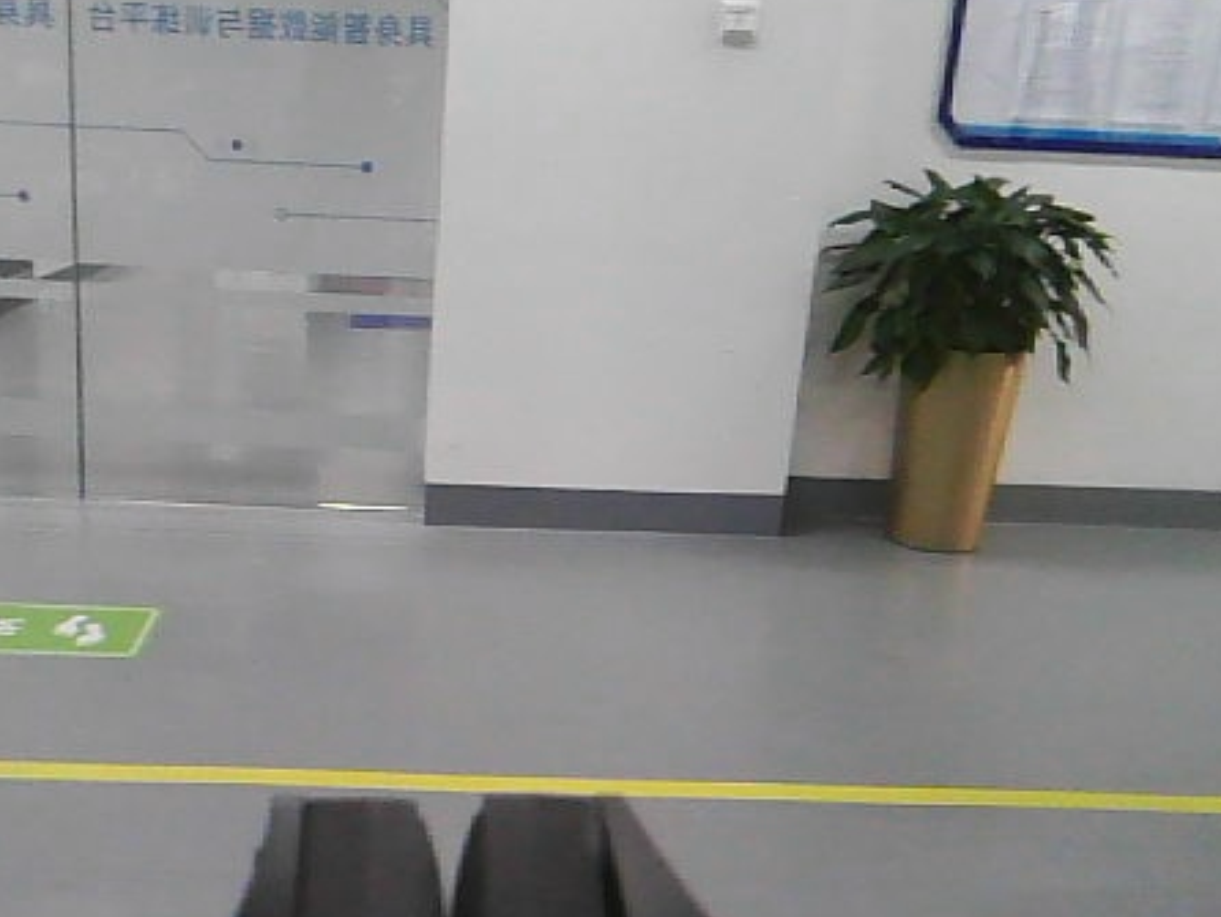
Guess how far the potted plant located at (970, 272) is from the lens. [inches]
127.9 in
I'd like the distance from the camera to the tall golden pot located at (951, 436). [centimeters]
344.9 cm
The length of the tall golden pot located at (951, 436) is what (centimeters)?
51.3 cm
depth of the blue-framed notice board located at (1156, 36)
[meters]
3.501 m
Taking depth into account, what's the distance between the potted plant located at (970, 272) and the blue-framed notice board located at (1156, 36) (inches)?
35.8 in
